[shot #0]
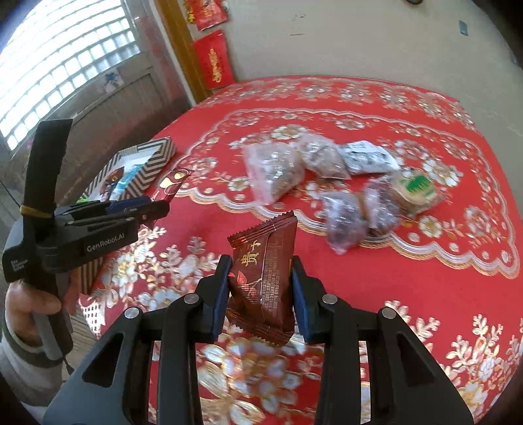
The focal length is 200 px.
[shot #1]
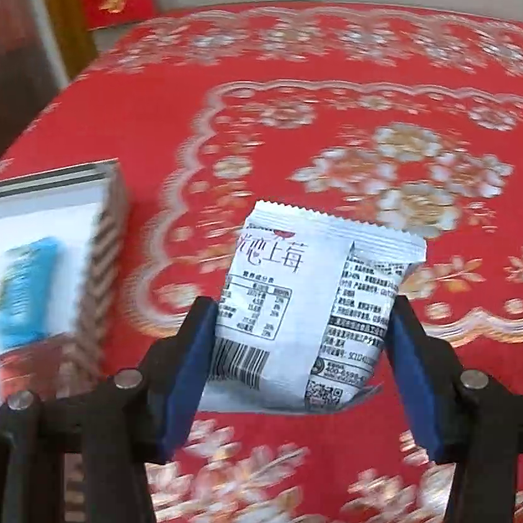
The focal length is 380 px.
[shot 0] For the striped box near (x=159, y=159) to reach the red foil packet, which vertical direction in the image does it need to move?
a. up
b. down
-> b
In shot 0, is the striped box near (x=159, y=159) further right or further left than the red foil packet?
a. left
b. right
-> a
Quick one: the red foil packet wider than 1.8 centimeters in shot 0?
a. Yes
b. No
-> a
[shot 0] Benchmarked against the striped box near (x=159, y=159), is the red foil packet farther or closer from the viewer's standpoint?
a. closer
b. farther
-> a
